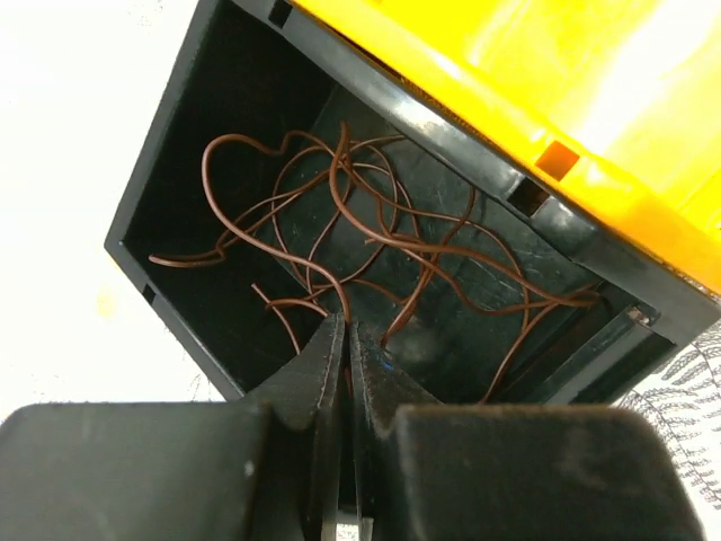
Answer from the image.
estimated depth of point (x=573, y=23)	6.1 in
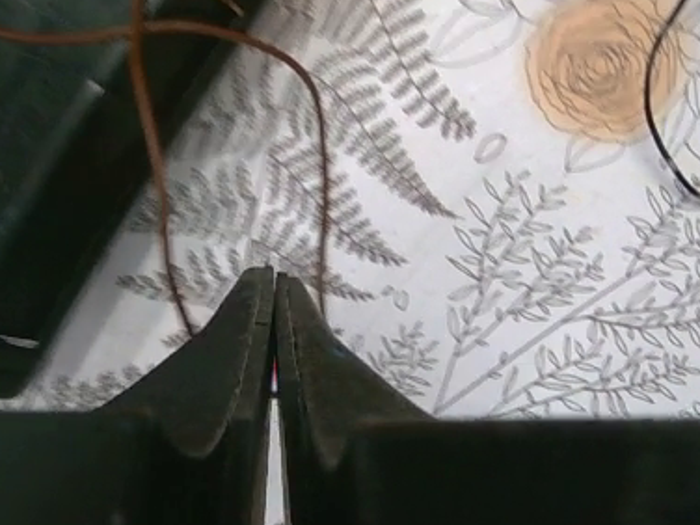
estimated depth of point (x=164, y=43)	5.8 in
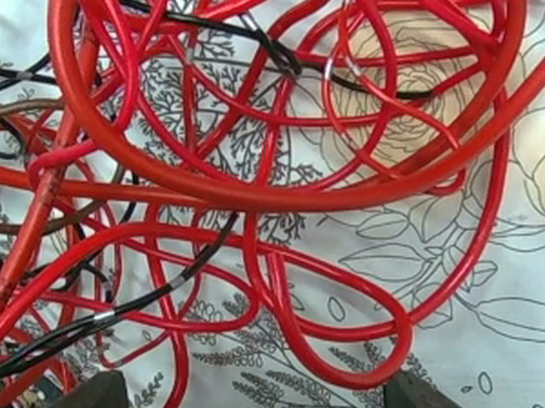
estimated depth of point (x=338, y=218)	6.1 in
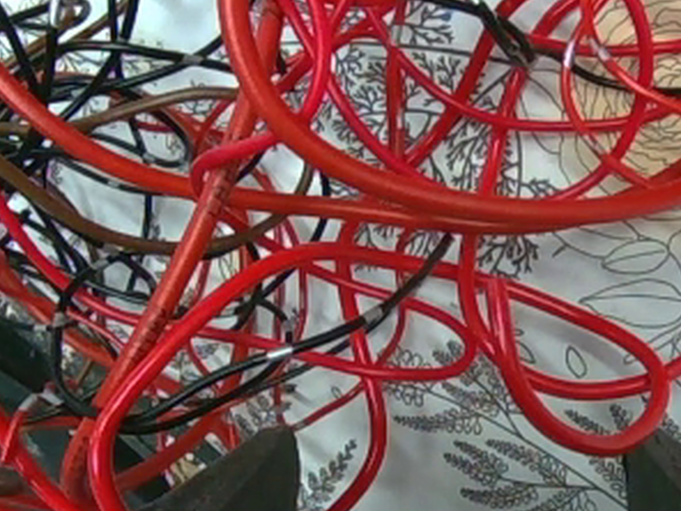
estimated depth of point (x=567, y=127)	5.8 in
